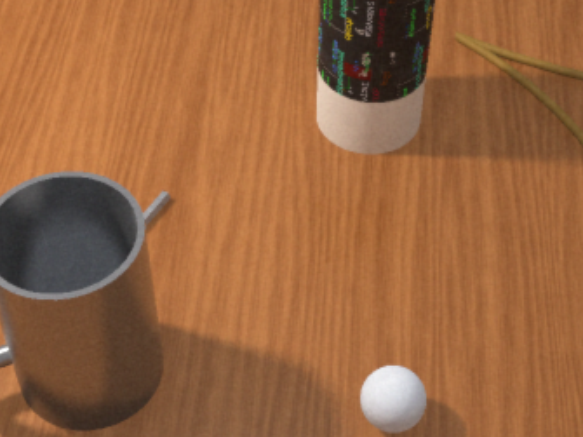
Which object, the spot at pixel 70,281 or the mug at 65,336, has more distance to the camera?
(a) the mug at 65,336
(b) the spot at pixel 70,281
(b)

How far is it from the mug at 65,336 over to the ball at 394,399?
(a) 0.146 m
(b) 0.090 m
(a)

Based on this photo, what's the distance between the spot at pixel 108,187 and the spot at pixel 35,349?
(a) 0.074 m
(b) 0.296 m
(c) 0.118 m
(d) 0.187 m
(a)

